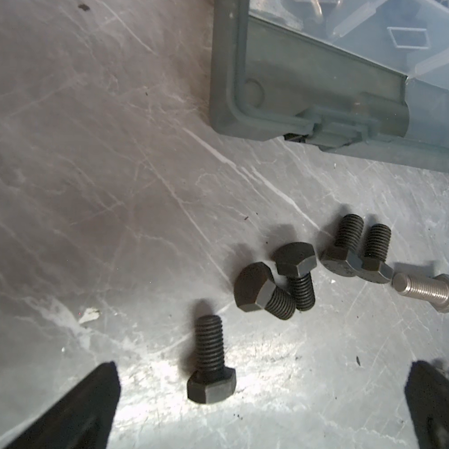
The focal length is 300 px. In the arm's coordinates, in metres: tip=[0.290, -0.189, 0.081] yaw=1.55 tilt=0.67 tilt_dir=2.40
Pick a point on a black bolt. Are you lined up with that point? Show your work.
Black bolt: at (210, 386)
Going straight down, the gripper lands at: (205, 322)
Error right in the image ~ 0.000 m
Error up in the image ~ -0.024 m
Image right, in the arm's axes = (cos(yaw), sin(yaw)) = (cos(1.55), sin(1.55)) = (0.021, 1.000)
Image up, in the arm's axes = (-sin(yaw), cos(yaw)) = (-1.000, 0.021)
Move = error right * image right + error up * image up = 0.000 * (0.021, 1.000) + (-0.024) * (-1.000, 0.021) = (0.024, -0.001) m
Goal = tip + move = (0.290, -0.189) + (0.024, -0.001) = (0.314, -0.190) m
Distance to move = sqrt(0.024**2 + (-0.001)**2) = 0.024 m
Lined up (within 0.02 m)? 0.024 >= 0.02, so no
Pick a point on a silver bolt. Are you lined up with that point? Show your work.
Silver bolt: at (441, 290)
Going straight down, the gripper lands at: (205, 322)
Error right in the image ~ 0.171 m
Error up in the image ~ -0.002 m
Image right, in the arm's axes = (cos(yaw), sin(yaw)) = (cos(1.55), sin(1.55)) = (0.021, 1.000)
Image up, in the arm's axes = (-sin(yaw), cos(yaw)) = (-1.000, 0.021)
Move = error right * image right + error up * image up = 0.171 * (0.021, 1.000) + (-0.002) * (-1.000, 0.021) = (0.006, 0.171) m
Goal = tip + move = (0.290, -0.189) + (0.006, 0.171) = (0.296, -0.018) m
Distance to move = sqrt(0.006**2 + 0.171**2) = 0.171 m
Lined up (within 0.02 m)? 0.171 >= 0.02, so no
